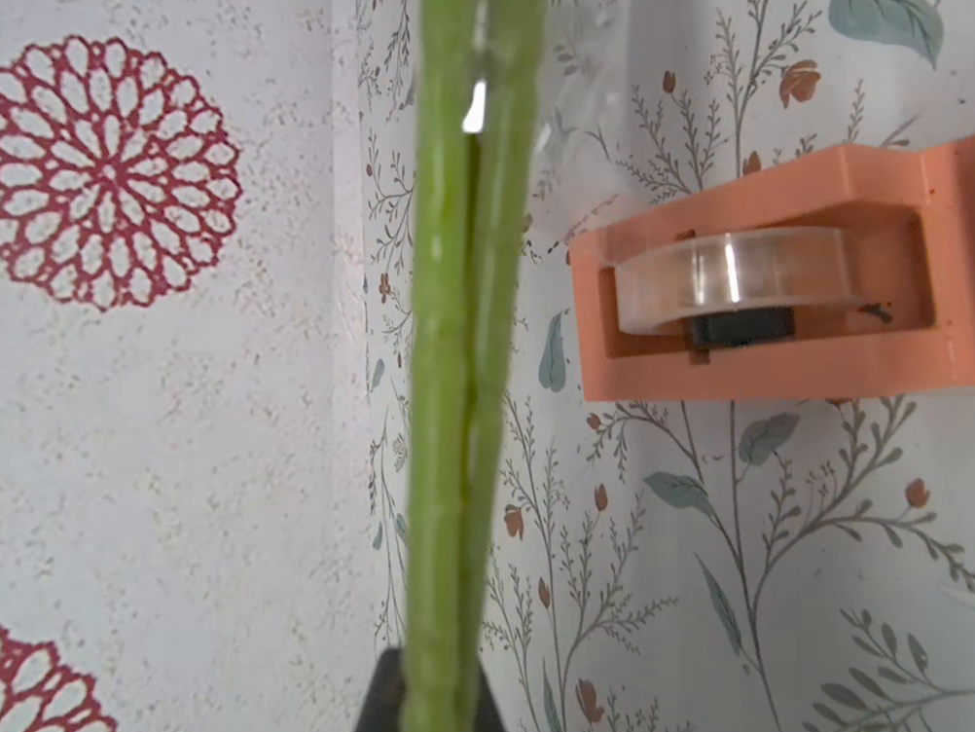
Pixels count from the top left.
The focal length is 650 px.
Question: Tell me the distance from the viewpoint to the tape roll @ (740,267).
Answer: approx. 127 millimetres

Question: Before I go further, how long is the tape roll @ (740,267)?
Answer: approx. 48 millimetres

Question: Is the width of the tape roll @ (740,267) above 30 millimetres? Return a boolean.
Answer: false

